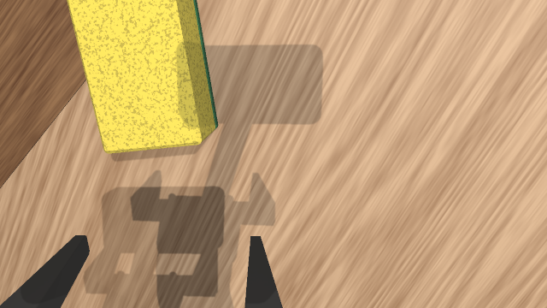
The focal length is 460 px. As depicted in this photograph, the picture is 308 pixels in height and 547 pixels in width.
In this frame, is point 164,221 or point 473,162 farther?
point 164,221

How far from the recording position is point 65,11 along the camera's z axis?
0.939 feet

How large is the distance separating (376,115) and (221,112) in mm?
97

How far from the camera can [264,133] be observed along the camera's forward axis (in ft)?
0.961

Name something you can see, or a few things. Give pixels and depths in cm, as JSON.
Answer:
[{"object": "sponge", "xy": [145, 72], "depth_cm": 24.9}]

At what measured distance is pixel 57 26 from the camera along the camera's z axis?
0.950 ft

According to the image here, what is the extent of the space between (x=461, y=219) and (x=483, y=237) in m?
0.019

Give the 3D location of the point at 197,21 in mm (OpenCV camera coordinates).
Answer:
(-45, -78, 272)

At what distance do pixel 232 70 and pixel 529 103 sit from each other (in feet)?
0.579

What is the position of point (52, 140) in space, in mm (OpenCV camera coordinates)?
(-151, -9, 315)

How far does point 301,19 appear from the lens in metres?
0.270

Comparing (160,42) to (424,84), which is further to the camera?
(424,84)

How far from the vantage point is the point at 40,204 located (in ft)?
1.086

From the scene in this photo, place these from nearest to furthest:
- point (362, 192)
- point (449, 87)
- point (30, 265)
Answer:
point (449, 87), point (362, 192), point (30, 265)

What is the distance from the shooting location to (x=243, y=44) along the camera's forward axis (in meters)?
0.279

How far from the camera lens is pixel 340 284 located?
1.040ft

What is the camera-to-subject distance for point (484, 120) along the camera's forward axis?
27.3 cm

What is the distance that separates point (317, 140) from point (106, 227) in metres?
0.164
